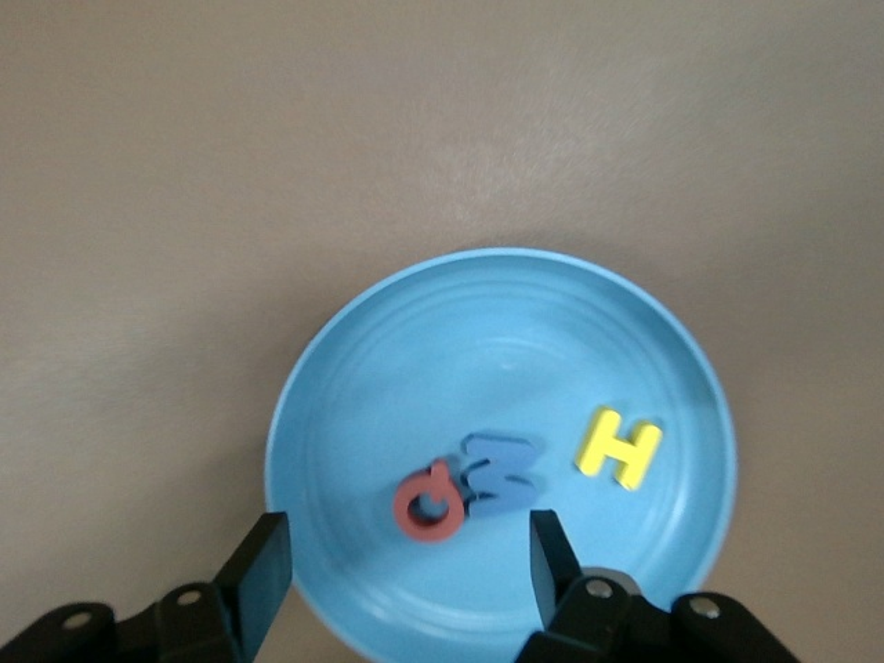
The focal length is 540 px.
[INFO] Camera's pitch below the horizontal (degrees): 82°
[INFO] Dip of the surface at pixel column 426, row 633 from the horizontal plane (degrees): 28°
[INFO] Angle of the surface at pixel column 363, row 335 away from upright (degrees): 63°
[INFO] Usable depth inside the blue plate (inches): 0.7 inches
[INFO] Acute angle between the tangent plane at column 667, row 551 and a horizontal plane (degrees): 33°
